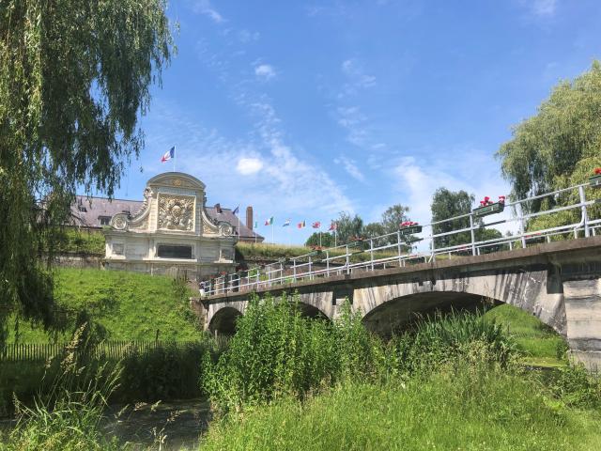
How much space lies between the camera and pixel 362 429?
5824 millimetres

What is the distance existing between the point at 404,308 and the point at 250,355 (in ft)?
18.4

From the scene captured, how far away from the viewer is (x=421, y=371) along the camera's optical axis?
870cm

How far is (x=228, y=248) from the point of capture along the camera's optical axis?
41156 millimetres

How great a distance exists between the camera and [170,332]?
2812 cm

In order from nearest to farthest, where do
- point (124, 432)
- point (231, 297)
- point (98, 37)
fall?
point (98, 37)
point (124, 432)
point (231, 297)

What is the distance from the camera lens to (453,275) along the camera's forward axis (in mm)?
10688

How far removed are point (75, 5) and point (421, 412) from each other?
8712 millimetres

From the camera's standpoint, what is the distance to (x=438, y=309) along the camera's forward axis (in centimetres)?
1391

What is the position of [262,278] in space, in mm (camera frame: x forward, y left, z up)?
(32594, 2451, -3420)

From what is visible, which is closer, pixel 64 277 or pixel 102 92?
pixel 102 92

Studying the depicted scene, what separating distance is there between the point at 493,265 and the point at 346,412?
463 cm

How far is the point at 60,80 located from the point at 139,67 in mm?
1858

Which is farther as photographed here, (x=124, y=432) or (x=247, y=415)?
(x=124, y=432)

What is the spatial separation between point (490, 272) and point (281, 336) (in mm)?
4172

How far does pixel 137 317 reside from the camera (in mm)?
28438

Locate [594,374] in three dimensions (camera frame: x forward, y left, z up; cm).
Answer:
(743, -433, -219)

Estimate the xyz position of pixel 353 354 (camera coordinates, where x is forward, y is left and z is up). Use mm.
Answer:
(9633, -1011, -2460)

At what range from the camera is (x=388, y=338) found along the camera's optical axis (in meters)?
14.7

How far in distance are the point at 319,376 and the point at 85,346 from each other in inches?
275

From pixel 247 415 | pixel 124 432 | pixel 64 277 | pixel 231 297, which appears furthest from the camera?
pixel 64 277

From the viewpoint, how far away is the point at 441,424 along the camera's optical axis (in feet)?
20.3

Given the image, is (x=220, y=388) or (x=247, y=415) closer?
(x=247, y=415)
